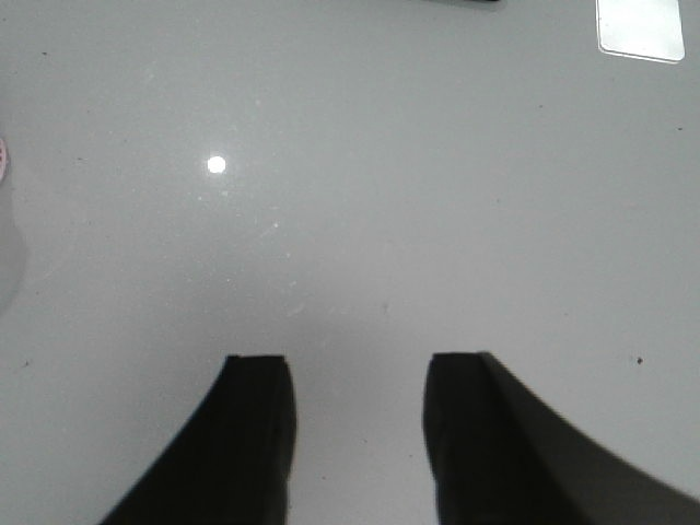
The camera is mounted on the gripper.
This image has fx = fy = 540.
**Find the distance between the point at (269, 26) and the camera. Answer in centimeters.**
40.1

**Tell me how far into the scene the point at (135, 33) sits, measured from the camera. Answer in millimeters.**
391

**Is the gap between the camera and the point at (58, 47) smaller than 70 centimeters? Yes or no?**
yes

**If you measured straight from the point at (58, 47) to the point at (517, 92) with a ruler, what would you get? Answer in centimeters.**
32.7

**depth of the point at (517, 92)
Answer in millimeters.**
390

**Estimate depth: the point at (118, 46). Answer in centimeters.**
38.6

